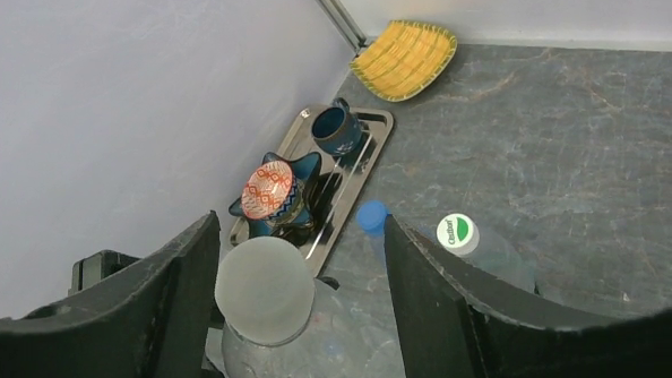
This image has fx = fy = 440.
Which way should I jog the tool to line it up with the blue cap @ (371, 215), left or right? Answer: Right
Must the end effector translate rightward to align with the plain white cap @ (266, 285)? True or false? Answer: False
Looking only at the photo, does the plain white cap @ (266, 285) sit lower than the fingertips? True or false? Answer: True
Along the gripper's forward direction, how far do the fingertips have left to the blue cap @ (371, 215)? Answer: 160 millimetres
